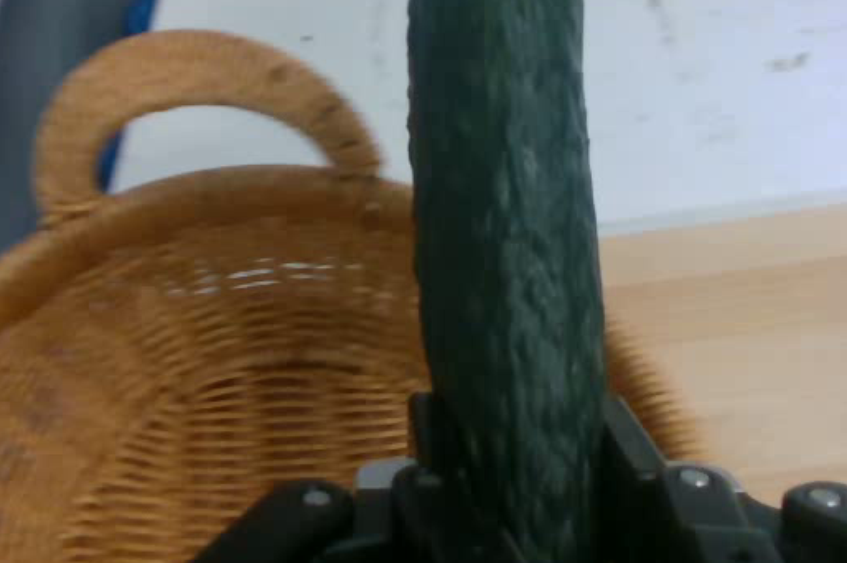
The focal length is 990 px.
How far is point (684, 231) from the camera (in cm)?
35.8
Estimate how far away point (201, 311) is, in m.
0.346
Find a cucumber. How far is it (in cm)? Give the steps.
Position in the image: (506, 223)
Edges: (417, 240), (595, 229)
Apparent size = sqrt((595 - 417)^2 + (240 - 229)^2) = 178 px
Actual size: about 2.7 cm
Depth = focal length * actual size / apparent size = 990 * 2.7 / 178 = 15.0 cm
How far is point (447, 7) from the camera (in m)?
0.144
